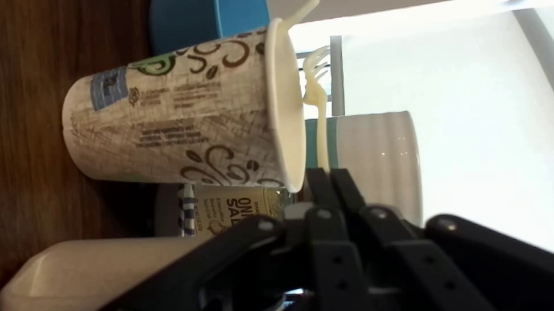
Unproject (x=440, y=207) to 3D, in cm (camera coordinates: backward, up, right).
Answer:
(-119.2, -14.2, 45.1)

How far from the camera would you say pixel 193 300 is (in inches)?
3.58

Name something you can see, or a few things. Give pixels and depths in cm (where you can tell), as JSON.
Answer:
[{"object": "cup", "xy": [183, 118], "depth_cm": 18.9}, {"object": "fork", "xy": [321, 131]}]

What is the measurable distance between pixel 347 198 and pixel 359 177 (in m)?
0.25

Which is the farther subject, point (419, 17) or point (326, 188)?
point (419, 17)

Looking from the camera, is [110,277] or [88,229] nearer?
[110,277]

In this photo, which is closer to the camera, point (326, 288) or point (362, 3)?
point (326, 288)

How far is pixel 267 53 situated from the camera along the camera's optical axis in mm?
182

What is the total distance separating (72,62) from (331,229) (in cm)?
18.3

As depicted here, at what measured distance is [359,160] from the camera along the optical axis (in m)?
0.39

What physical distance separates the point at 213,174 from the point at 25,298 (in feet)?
0.29

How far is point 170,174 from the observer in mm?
206

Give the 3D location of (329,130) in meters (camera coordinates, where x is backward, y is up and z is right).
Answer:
(-0.421, 0.025, 0.052)

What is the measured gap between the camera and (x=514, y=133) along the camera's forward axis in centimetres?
121.1

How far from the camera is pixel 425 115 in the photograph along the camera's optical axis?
132.8 centimetres

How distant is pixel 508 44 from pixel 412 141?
1197 millimetres

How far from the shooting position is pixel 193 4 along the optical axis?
0.922ft

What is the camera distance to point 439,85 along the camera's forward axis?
4.488ft
